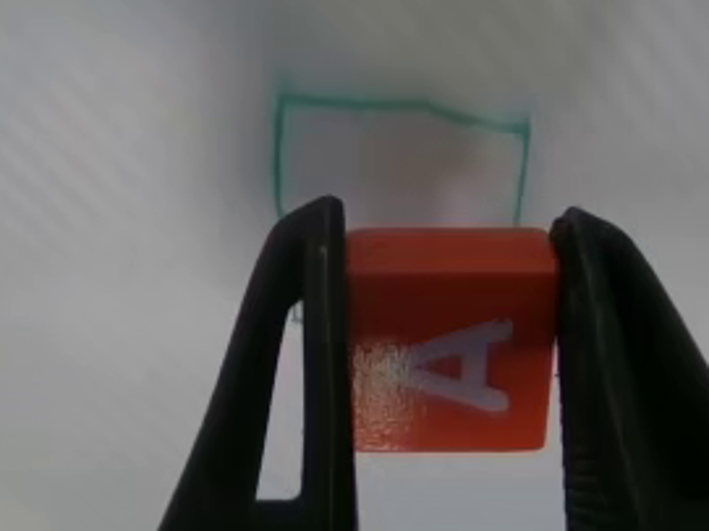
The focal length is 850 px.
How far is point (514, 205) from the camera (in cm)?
14.0
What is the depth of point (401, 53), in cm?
12.9
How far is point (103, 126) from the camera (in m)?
0.13
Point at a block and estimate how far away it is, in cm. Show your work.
Position in the image: (448, 286)
Endpoints: (451, 231), (451, 451)
Span in the image = 451 - 231 = 220 px
True span: about 3.1 cm
Depth = focal length * true span / span in the image = 850 * 3.1 / 220 = 12.0 cm
